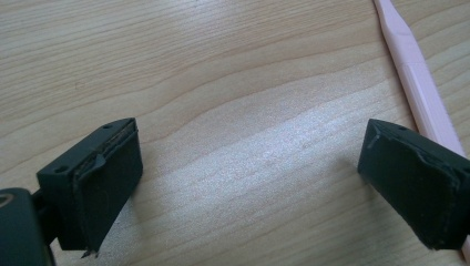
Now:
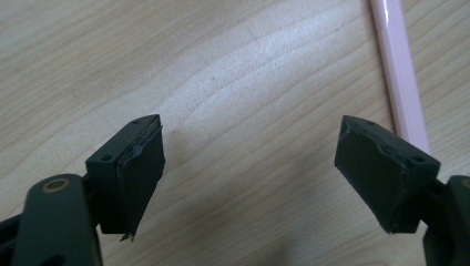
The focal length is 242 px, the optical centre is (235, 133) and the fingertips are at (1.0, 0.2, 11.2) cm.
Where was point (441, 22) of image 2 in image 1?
[467, 72]
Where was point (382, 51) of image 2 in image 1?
[406, 88]
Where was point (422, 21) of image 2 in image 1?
[445, 69]
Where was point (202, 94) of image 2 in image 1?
[206, 104]
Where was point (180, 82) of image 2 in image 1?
[184, 91]
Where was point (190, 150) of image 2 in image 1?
[182, 158]
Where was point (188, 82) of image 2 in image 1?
[193, 92]
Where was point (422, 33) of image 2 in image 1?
[447, 79]
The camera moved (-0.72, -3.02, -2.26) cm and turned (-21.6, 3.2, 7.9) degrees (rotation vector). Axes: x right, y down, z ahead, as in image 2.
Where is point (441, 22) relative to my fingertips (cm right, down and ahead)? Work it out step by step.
Match in image 1: (467, 72)
Lens distortion: small
Without the rotation = (467, 72) rotated by (21.6, -3.2, -7.9) degrees = (470, -73)
Parallax in y = -73 − 22 = -95 px
Pixels from centre = -73 − 133 = -206 px
Depth = (focal length × move down − pixels from centre × move ahead) ÷ parallax = (242 × (-3.02) − (-206) × (-2.26)) ÷ (-95) = (-730.84 − 465.56) ÷ (-95) = -1196.4 ÷ (-95) = 12.6 cm
Right of the camera ≈ 10.9 cm
Down from the camera ≈ -5.8 cm
Offset = (right, down, depth) − fingertips = (10.9, -5.8, 12.6) − (1.0, 0.2, 11.2) = (9.9, -6.0, 1.4) cm
If I closed now, would that point be between the fingertips? no
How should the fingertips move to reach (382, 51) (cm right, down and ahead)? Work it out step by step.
Match in image 1: (406, 88)
Lens distortion: small
Without the rotation = (406, 88) rotated by (21.6, -3.2, -7.9) degrees = (399, -42)
Parallax in y = -42 − 51 = -93 px
Pixels from centre = -42 − 133 = -175 px
Depth = (focal length × move down − pixels from centre × move ahead) ÷ parallax = (242 × (-3.02) − (-175) × (-2.26)) ÷ (-93) = (-730.84 − 395.5) ÷ (-93) = -1126.34 ÷ (-93) = 12.1 cm
Right of the camera ≈ 7.5 cm
Down from the camera ≈ -4.2 cm
Offset = (right, down, depth) − fingertips = (7.5, -4.2, 12.1) − (1.0, 0.2, 11.2) = (6.5, -4.4, 0.9) cm
If I closed now, would that point be between the fingertips? no
